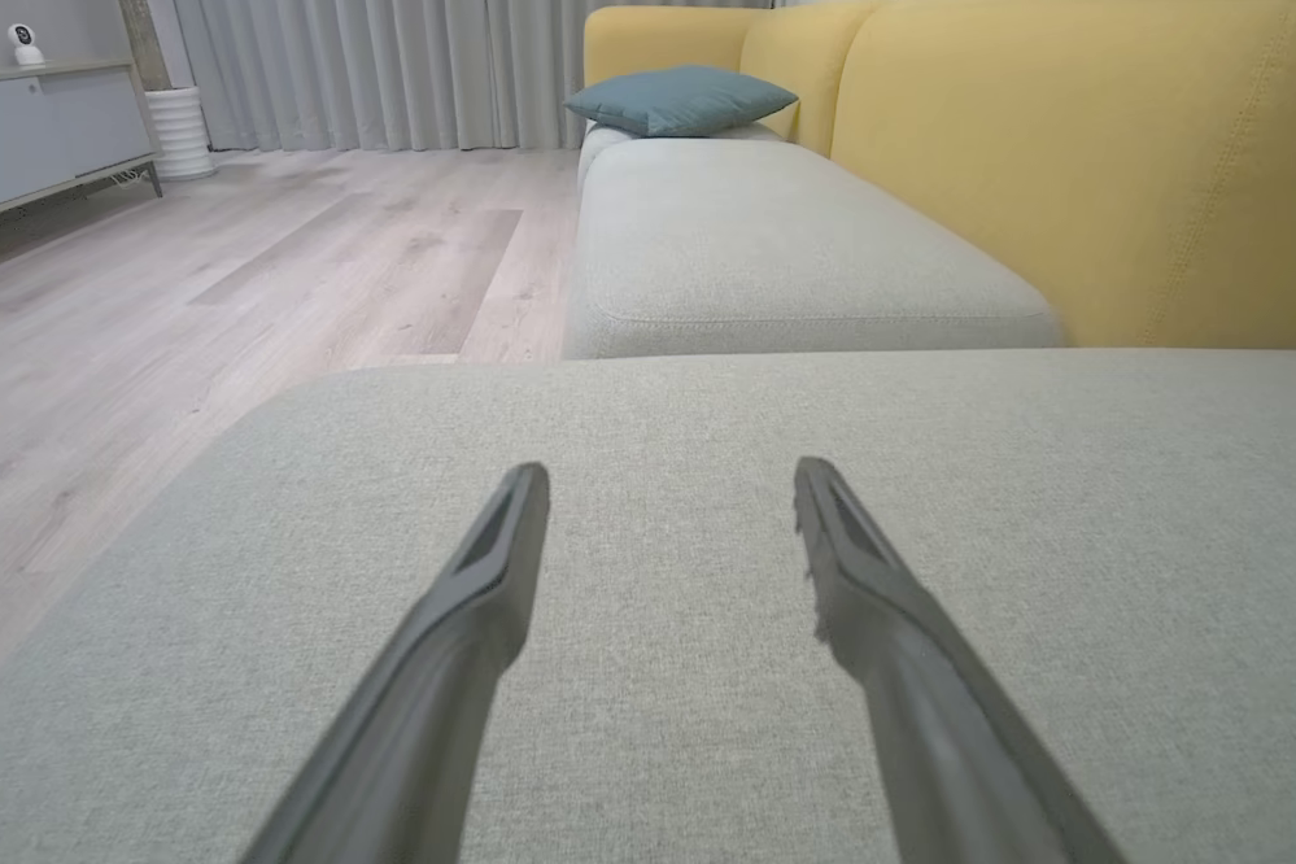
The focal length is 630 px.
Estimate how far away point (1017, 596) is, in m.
0.275
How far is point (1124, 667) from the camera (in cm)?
24.7
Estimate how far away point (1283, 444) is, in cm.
37.7
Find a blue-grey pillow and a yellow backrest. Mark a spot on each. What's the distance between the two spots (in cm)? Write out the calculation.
Blue-grey pillow: at (688, 100), depth ≈ 160.9 cm
Yellow backrest: at (1183, 135), depth ≈ 59.6 cm
Difference across the image ≈ 71.0 cm
Depth difference = 160.9 - 59.6 = 101.3 cm
Distance = √(difference across the image² + depth difference²) = √(71.0² + 101.3²) = 123.7 cm
